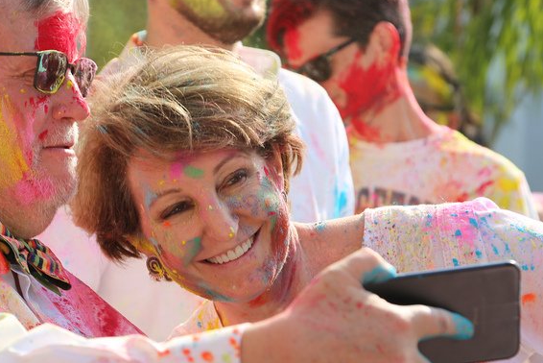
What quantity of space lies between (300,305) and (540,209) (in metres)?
4.59

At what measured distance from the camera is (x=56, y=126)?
2.13m

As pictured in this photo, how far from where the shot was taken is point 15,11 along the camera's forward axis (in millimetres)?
2034

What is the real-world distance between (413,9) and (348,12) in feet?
23.7

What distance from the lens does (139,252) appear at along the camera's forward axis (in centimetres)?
239

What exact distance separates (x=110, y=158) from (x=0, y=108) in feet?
0.96

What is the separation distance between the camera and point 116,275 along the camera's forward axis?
3221 mm

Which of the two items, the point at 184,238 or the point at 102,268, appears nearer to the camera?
the point at 184,238

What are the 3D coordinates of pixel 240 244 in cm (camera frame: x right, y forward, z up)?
(-6, 217, -11)

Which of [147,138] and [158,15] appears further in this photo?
[158,15]

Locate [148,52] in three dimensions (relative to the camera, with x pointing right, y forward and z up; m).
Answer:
(-0.24, 2.36, 0.25)

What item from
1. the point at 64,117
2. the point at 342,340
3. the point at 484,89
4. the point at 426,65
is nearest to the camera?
the point at 342,340

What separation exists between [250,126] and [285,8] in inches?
88.5

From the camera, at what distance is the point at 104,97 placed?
7.39 feet

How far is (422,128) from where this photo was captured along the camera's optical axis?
4186mm

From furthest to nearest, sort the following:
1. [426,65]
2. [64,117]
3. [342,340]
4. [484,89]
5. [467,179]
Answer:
[484,89]
[426,65]
[467,179]
[64,117]
[342,340]

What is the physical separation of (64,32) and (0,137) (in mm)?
219

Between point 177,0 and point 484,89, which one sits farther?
point 484,89

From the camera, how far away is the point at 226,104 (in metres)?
2.16

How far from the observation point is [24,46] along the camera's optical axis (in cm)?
204

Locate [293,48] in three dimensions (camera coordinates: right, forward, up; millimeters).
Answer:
(76, 4332, 471)

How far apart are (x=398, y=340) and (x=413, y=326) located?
0.03 metres

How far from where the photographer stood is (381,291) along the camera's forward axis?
148 cm
